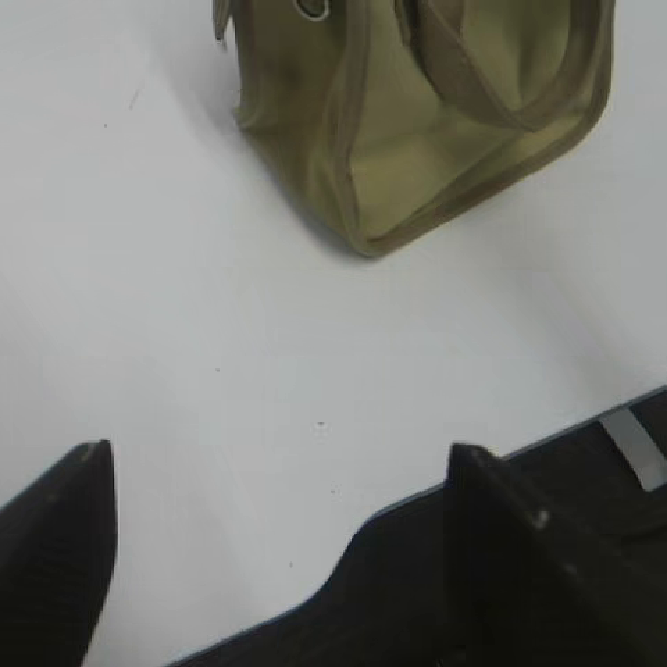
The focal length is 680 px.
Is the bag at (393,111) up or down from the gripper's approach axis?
up
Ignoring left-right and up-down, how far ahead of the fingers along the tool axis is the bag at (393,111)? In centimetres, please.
25 centimetres
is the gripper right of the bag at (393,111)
no
